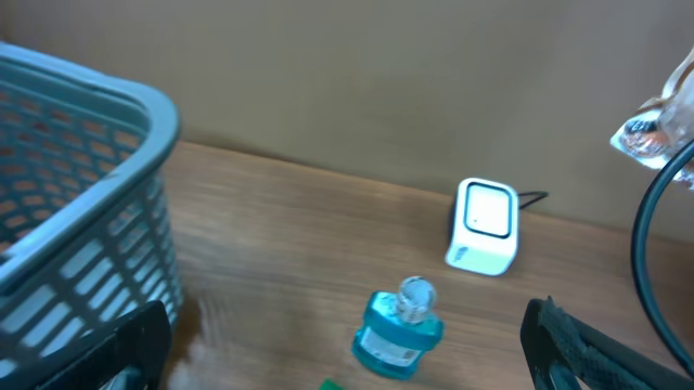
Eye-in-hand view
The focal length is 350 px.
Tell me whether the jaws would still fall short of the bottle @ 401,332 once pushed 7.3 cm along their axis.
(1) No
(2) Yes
2

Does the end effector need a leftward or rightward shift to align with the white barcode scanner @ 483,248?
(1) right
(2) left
1

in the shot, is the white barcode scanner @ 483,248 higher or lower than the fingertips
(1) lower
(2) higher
2

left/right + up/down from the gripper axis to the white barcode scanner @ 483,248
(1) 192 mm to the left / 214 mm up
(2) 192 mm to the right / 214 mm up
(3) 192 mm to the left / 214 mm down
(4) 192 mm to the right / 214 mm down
4

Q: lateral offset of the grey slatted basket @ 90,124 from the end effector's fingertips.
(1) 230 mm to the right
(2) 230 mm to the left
2

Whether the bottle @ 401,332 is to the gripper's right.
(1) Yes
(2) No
1

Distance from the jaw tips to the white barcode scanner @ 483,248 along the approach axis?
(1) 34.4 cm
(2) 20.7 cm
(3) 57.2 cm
1

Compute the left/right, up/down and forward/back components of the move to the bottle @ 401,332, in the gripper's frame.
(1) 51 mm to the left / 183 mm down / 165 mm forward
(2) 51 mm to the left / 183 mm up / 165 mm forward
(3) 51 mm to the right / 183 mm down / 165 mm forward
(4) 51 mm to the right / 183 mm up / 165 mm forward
3

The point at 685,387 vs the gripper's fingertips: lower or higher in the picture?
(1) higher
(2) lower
2

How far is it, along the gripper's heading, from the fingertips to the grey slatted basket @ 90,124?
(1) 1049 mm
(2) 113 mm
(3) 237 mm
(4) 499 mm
3

